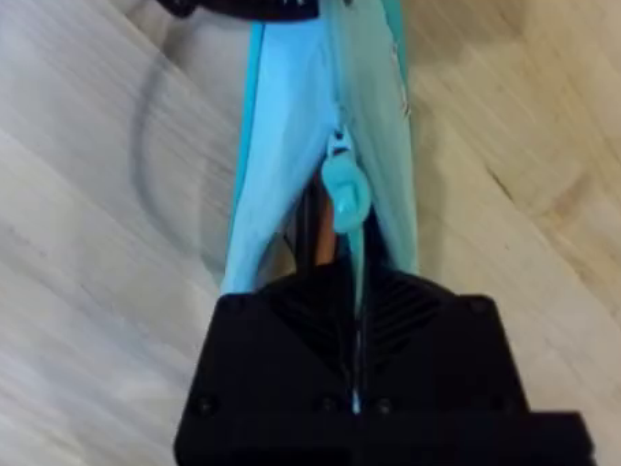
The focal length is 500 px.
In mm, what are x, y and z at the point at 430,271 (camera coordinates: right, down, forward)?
(79, 25, 322)

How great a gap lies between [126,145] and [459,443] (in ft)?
0.805

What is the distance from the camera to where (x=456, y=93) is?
11.02 inches

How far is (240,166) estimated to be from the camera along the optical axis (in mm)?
274

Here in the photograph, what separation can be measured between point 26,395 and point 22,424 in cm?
2.4

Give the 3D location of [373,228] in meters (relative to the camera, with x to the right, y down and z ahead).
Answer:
(0.024, -0.002, 0.189)

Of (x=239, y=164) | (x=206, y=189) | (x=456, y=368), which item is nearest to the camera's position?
(x=456, y=368)

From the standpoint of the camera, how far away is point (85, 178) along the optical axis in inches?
11.50

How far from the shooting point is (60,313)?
324 millimetres

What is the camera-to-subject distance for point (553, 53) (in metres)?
0.273

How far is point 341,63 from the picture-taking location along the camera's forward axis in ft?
0.604

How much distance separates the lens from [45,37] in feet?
0.868

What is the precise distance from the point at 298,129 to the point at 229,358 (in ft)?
0.297

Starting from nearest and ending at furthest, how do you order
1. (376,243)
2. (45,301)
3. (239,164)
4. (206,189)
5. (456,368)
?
(456,368)
(376,243)
(239,164)
(206,189)
(45,301)

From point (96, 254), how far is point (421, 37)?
0.742ft

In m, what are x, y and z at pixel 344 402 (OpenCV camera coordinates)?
(0.009, 0.043, 0.126)

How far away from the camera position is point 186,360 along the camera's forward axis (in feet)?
1.114

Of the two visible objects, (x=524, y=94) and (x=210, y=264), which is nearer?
(x=524, y=94)

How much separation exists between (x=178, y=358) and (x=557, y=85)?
0.958ft

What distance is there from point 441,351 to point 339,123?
88 mm

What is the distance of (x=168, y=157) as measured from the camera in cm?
28.9

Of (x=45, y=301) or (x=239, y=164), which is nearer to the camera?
(x=239, y=164)
